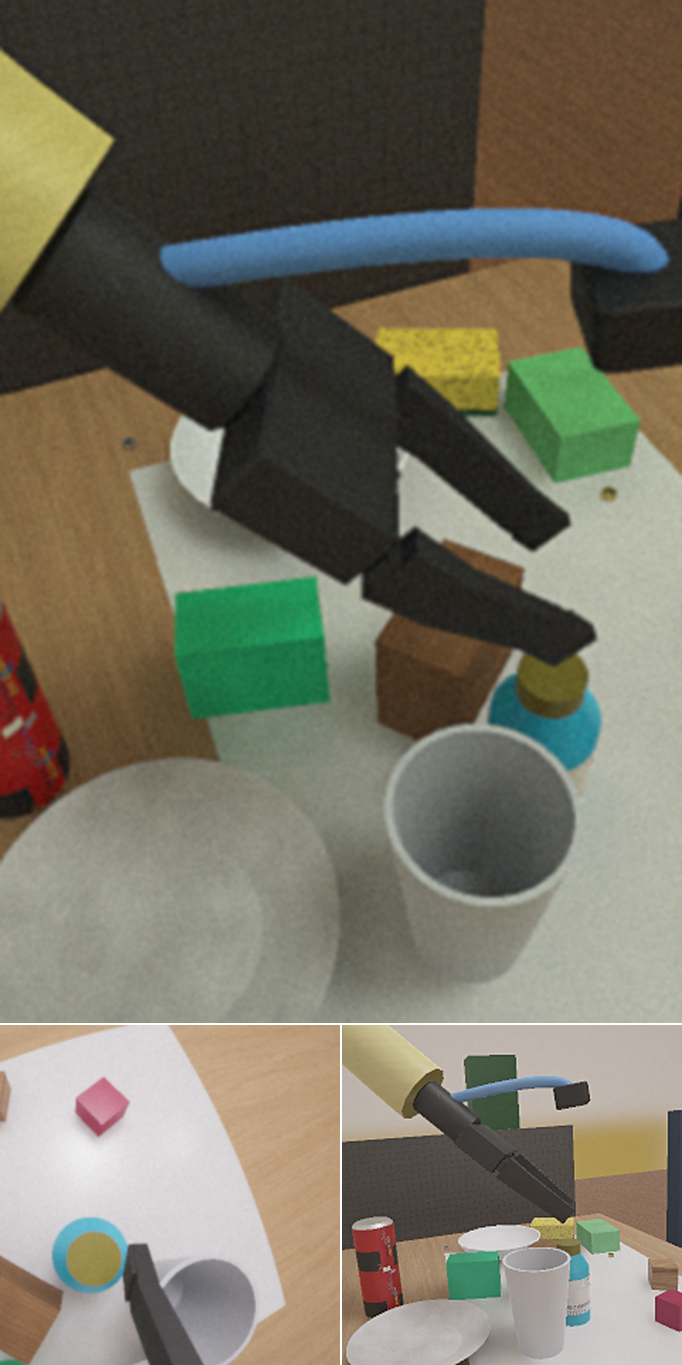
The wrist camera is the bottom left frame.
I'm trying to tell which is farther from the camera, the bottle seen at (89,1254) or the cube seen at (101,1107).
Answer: The cube is deeper.
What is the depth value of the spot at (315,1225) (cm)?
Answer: 33.6 cm or so.
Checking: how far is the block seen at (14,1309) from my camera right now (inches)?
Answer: 6.4 in from the camera.
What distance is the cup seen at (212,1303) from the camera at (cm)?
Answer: Approximately 22.3 cm.
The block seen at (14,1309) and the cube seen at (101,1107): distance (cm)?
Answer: Roughly 17.0 cm.
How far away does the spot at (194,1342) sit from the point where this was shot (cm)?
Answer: The depth is 20.0 cm.
